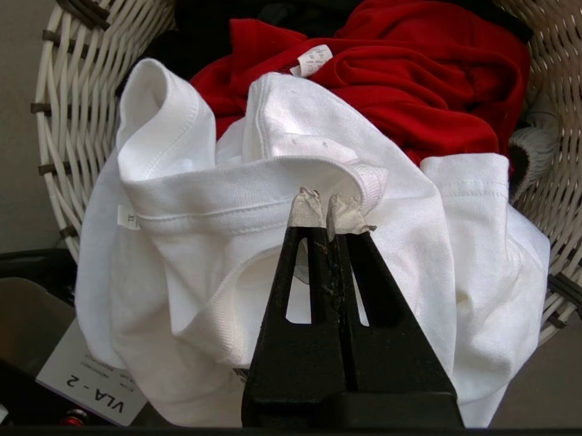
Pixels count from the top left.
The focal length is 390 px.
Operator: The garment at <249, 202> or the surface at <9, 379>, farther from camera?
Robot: The surface at <9, 379>, it's more distant.
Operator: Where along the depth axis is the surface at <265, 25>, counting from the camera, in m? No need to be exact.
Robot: Roughly 0.23 meters from the viewpoint.
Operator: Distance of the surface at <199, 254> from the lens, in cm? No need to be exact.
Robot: Estimated at 17 centimeters.
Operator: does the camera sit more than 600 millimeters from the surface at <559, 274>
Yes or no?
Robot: No.
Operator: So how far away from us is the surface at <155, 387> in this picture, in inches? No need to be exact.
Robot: Approximately 9 inches.
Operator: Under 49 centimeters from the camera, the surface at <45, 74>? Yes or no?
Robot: Yes.
